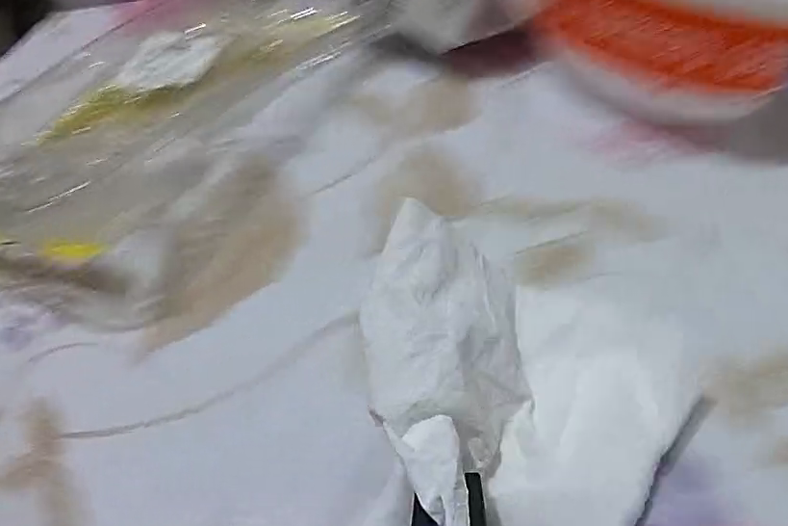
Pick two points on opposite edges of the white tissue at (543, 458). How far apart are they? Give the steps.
True size ≈ 6.8 cm
Edges: (369, 376), (643, 505)
Apparent size = sqrt((643 - 369)^2 + (505 - 376)^2) = 303 px
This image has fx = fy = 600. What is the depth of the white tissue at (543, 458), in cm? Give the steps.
Distance from the camera = focal length * true size / apparent size = 600 * 6.8 / 303 = 13.5 cm
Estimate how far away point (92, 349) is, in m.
0.15
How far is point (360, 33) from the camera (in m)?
0.26
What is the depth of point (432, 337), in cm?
13.2
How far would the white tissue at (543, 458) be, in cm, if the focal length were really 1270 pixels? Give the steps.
Distance from the camera = focal length * true size / apparent size = 1270 * 6.8 / 303 = 28.5 cm
